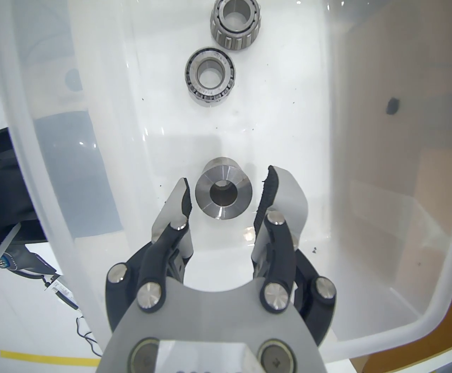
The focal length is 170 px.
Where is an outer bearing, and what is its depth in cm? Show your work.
Location: (236, 39)
Opposite edges: (210, 25), (260, 25)
Size in pixels = 260 - 210 = 50 px
Actual size ~ 3.7 cm
Depth = focal length * actual size / size in pixels = 170 * 3.7 / 50 = 12.6 cm
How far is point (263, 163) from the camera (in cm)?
15.7
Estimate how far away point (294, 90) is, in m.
0.14
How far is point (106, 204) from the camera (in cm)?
17.0
